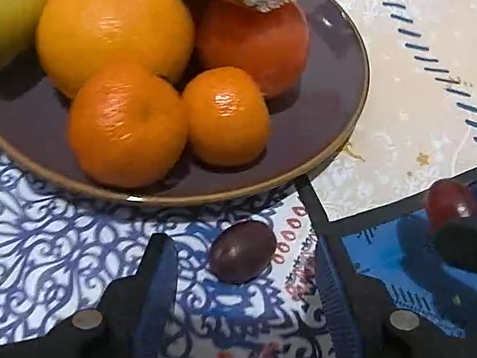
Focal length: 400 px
### Pretend the robot grabs the fruit plate near (21,108) and brings it to the mandarin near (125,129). Does the gripper carry it left or right in the frame?
right

### is the mandarin too wide for a gripper opening of 1.6 cm? Write 1 for yes and 0 for no.
1

